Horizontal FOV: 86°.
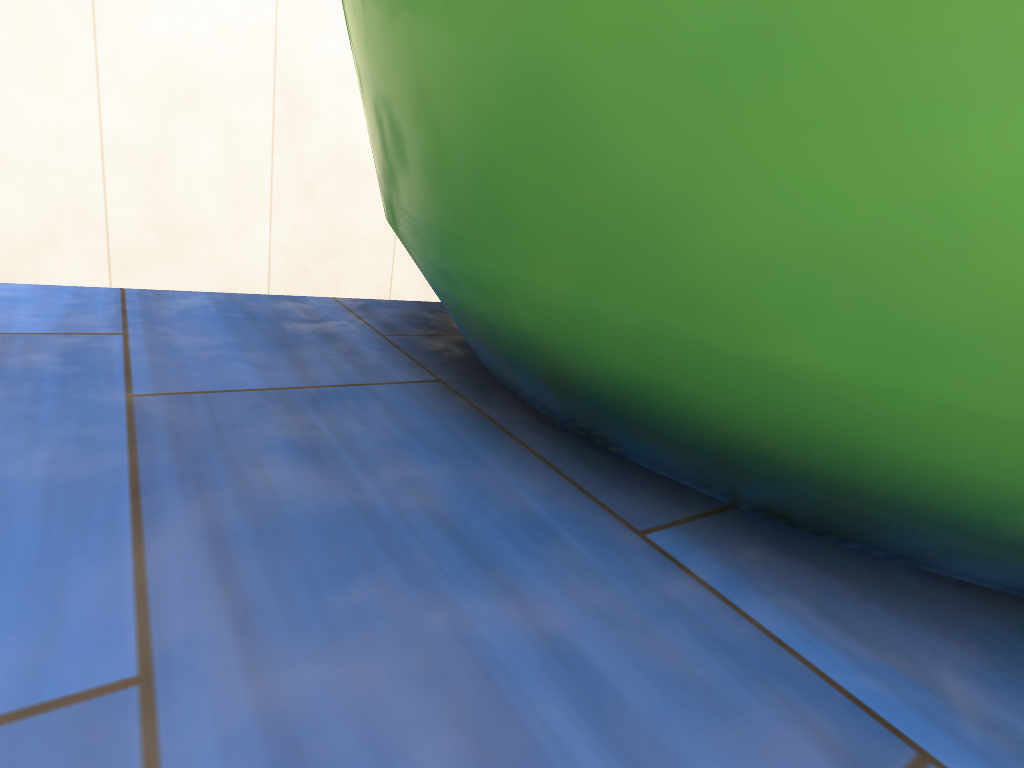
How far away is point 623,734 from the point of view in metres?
0.106

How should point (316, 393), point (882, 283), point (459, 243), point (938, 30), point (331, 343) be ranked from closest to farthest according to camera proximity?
1. point (938, 30)
2. point (882, 283)
3. point (459, 243)
4. point (316, 393)
5. point (331, 343)

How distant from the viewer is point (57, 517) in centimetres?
13.6

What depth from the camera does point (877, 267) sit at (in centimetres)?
11.4

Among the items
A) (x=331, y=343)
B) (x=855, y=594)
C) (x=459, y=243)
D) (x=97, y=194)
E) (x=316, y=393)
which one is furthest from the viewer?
(x=97, y=194)

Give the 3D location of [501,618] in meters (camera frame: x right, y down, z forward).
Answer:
(-0.002, 0.055, 0.129)

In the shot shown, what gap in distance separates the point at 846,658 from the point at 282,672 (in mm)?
131

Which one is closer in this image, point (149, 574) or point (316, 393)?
point (149, 574)

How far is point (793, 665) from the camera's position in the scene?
5.15 inches

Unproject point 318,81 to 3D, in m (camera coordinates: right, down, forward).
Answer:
(-0.420, -0.657, 1.200)

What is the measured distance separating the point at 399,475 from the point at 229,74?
1.251 meters

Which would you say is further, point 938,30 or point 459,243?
point 459,243

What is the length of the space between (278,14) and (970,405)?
137.7cm

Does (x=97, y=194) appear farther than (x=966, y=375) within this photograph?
Yes

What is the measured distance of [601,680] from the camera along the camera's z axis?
0.117 m

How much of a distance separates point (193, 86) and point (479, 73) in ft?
4.002

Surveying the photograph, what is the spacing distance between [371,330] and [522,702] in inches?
10.75

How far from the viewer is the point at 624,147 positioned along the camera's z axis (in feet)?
0.438

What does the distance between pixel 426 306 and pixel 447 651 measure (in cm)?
35.1

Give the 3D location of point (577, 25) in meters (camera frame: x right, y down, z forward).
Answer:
(0.015, -0.084, 0.129)

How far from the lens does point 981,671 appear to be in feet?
0.459

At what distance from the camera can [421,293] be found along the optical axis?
1514 millimetres

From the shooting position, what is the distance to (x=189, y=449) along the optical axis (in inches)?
6.96
